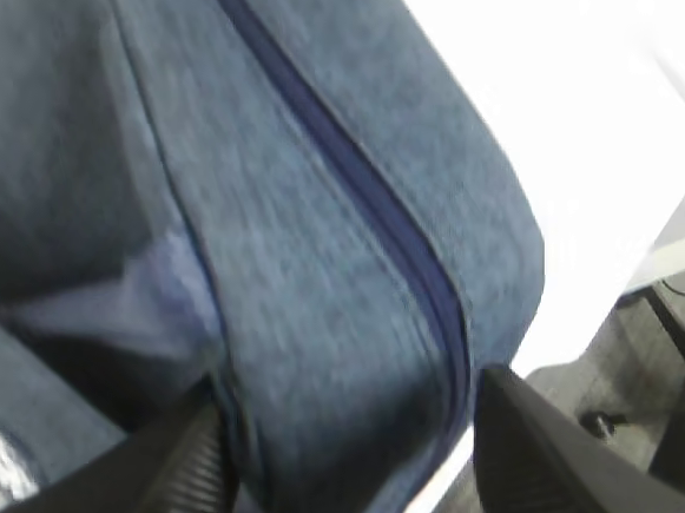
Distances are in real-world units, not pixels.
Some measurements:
How far do you reckon the spot at pixel (669, 203) is from the spot at pixel (584, 206)?
=> 128 millimetres
Which is nearer to the camera, would you say: the spot at pixel (574, 268) or the spot at pixel (578, 409)?
=> The spot at pixel (574, 268)
Determine whether the spot at pixel (584, 206) or the spot at pixel (542, 359) is closer to the camera.
=> The spot at pixel (542, 359)
So how far away from us is the spot at pixel (584, 316) in this picture?
=> 442 millimetres
Estimate the distance from the camera to the spot at pixel (662, 331).
=> 1677 millimetres
Now find how far the spot at pixel (662, 331) is from the spot at pixel (542, 359).
=> 1501 millimetres
